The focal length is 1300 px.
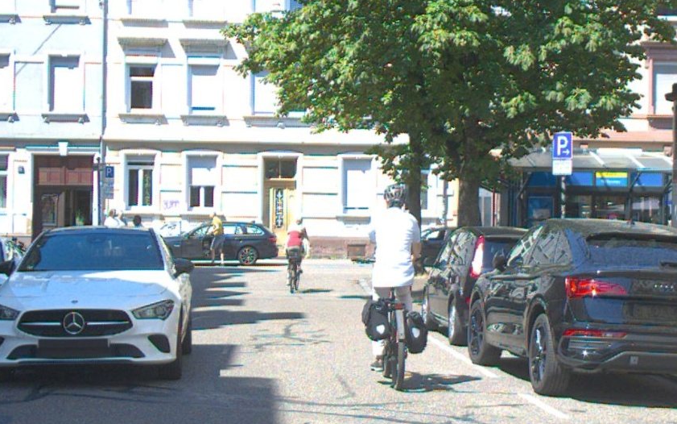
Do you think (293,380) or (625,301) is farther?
(293,380)

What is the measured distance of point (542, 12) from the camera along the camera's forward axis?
2318cm

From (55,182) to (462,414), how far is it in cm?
4168

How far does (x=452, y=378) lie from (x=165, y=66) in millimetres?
38490

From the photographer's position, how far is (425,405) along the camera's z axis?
434 inches

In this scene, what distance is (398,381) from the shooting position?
12.0 metres

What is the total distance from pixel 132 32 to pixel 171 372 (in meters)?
39.2

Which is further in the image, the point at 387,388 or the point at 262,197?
the point at 262,197

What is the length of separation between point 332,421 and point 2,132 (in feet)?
139

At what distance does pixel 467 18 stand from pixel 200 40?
30.2 m

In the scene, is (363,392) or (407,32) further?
(407,32)

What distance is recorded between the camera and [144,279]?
12517 mm

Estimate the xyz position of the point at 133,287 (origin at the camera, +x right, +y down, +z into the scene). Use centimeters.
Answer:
(-192, 67, 1220)

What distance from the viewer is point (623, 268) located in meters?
11.6

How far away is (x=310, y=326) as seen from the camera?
20.2 m

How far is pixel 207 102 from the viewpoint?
50520 mm

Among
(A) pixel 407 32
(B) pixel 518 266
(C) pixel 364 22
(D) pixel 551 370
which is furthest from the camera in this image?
(C) pixel 364 22

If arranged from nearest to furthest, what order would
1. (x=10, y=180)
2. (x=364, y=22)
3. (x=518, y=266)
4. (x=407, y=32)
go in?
1. (x=518, y=266)
2. (x=407, y=32)
3. (x=364, y=22)
4. (x=10, y=180)

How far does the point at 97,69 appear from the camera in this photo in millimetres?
50085

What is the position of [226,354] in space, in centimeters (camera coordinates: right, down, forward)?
(-129, 157, 1509)

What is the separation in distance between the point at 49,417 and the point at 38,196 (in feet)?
135

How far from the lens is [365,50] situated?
864 inches

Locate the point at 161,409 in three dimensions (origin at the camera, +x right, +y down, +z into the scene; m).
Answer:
(-1.42, 1.50, 10.44)
